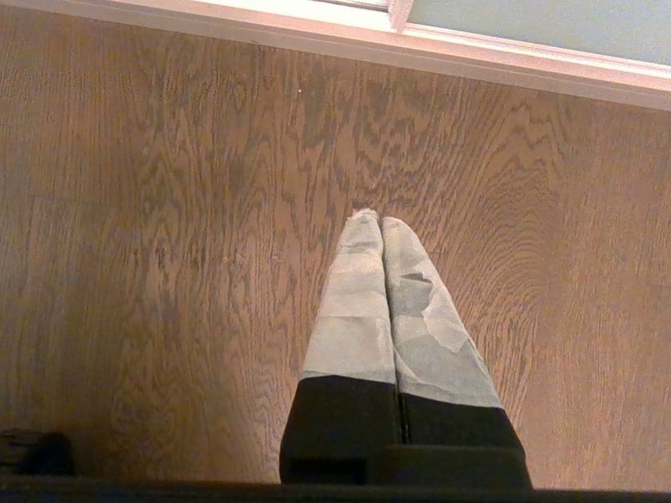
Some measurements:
Seen from the camera, the spot at pixel (114, 324) lies at a depth of 54.8 cm.
The depth of the spot at pixel (147, 304) is 54.8 cm.
The spot at pixel (91, 230) has a depth from the camera of 54.1 cm.
The brown wood-grain floor seen at (96, 244) has a depth from the camera of 54.2 cm.
The spot at pixel (273, 286) lies at roughly 55.2 cm from the camera.
The spot at pixel (660, 471) is at a depth of 58.8 cm.
